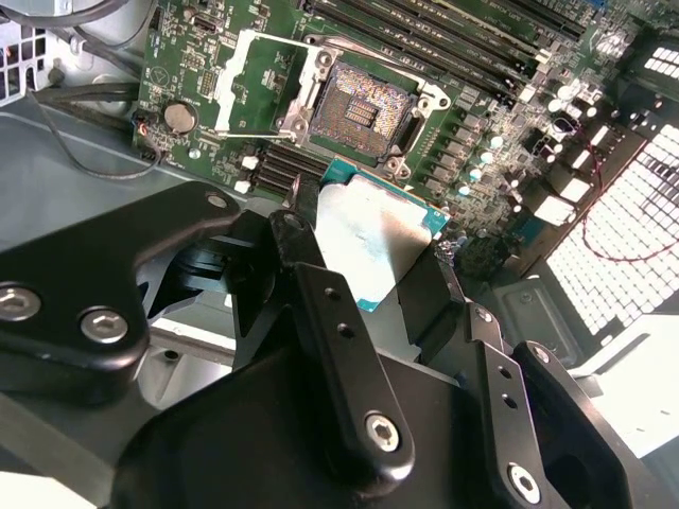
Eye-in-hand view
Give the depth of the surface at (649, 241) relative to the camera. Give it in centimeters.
23.3 centimeters
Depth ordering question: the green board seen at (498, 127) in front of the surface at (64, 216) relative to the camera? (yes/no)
no
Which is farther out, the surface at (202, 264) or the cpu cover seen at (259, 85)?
the cpu cover seen at (259, 85)
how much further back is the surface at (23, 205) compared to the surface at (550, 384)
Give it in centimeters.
12.6 centimeters
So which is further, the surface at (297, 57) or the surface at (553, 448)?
the surface at (297, 57)
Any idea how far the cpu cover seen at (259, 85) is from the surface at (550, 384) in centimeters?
24.8 centimeters
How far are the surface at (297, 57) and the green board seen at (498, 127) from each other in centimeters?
14.3 centimeters
